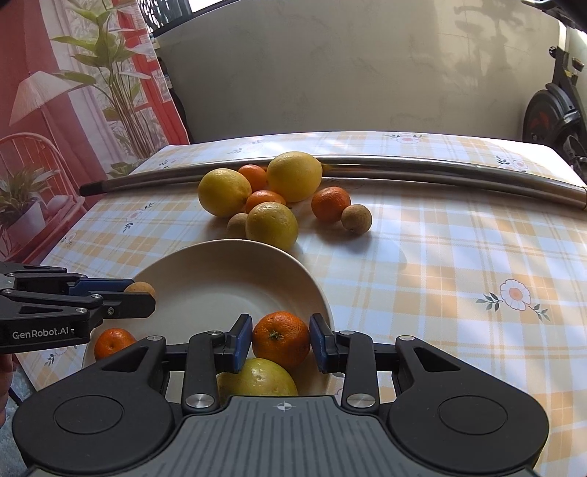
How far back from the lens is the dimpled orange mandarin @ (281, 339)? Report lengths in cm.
Depth: 13.1 centimeters.
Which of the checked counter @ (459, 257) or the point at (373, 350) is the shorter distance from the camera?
Should be the point at (373, 350).
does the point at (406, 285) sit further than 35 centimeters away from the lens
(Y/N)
N
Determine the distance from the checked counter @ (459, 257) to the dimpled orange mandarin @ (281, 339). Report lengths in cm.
Approximately 17.1 centimeters.
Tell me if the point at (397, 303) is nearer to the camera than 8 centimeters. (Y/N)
N
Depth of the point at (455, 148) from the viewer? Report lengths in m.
Maybe 0.335 meters.
